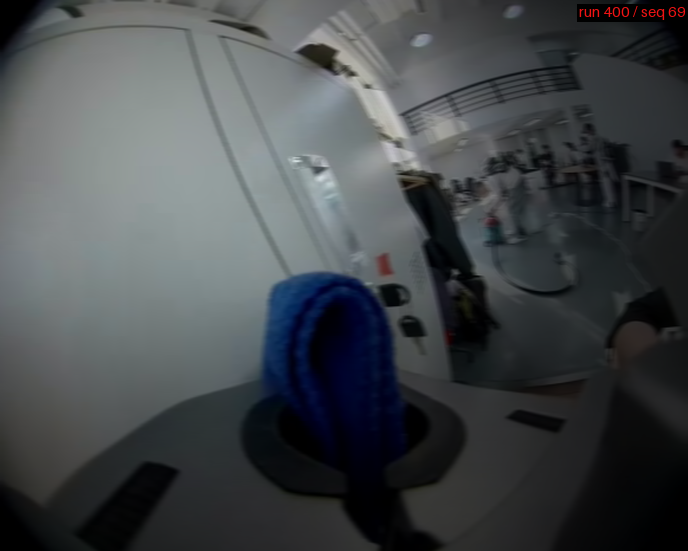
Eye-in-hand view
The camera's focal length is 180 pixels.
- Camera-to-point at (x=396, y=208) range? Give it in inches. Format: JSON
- {"value_in": 10.8}
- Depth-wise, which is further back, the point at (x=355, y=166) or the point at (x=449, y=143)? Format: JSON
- {"value": "point at (x=449, y=143)"}
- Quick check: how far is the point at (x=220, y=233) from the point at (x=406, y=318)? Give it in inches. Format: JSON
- {"value_in": 6.2}
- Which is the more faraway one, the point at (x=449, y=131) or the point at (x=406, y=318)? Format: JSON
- {"value": "point at (x=449, y=131)"}
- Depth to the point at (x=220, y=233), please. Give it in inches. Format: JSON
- {"value_in": 2.9}
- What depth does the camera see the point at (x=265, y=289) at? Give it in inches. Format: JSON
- {"value_in": 3.5}
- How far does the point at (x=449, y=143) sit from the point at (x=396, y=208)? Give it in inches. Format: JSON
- {"value_in": 264.9}
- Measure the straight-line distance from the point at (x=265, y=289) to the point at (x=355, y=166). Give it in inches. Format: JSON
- {"value_in": 7.0}
